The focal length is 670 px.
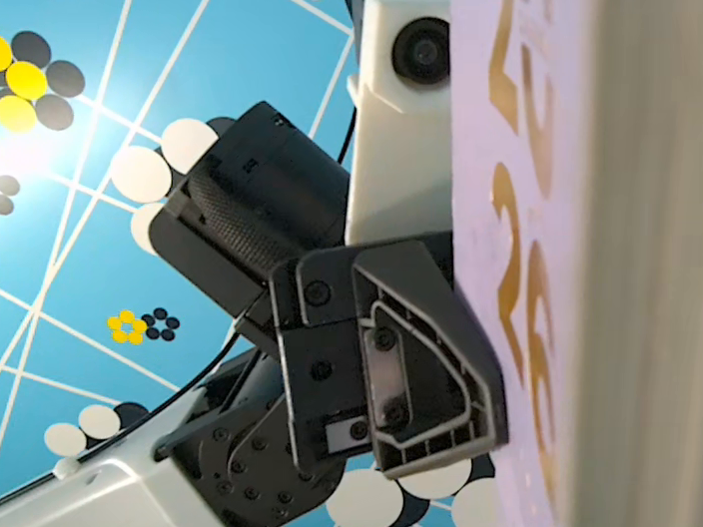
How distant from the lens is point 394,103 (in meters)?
0.215

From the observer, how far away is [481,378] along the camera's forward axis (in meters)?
0.159

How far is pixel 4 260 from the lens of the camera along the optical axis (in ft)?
2.392

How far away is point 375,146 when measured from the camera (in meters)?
0.222

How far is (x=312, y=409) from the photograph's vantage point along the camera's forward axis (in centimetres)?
23.2

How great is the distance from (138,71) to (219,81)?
0.211 ft

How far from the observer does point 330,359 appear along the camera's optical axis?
0.227m

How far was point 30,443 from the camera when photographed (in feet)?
2.628

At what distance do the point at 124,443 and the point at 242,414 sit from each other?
7.9 centimetres

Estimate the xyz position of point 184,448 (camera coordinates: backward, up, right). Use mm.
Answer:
(-330, -72, -63)

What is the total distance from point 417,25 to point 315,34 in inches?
15.79

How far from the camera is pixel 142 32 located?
62.7 centimetres

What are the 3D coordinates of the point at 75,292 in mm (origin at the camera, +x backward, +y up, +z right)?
(-728, -21, -229)

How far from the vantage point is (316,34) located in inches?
23.23

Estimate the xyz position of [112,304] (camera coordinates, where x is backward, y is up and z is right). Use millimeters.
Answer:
(-725, -32, -199)
